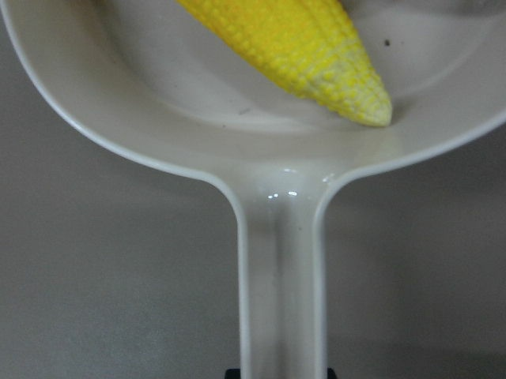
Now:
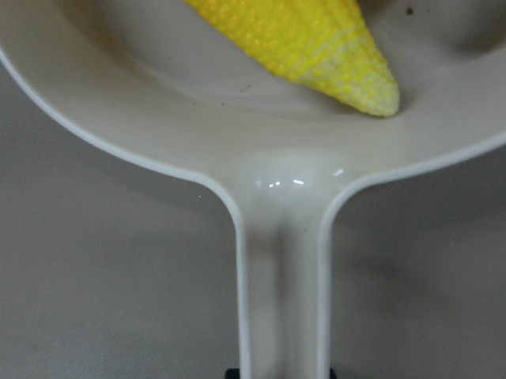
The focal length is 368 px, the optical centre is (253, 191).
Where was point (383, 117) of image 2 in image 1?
moved
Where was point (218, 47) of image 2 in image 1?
out of view
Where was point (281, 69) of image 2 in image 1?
moved
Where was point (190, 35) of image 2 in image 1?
out of view
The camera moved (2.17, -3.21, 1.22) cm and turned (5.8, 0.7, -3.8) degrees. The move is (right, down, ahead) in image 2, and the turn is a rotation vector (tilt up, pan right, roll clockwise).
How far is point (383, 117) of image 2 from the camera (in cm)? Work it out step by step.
In image 1: it moved, so can't triangulate
Depth ≈ 14.7 cm
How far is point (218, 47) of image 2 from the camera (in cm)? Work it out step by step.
In image 1: out of view, so can't triangulate
Depth ≈ 16.9 cm
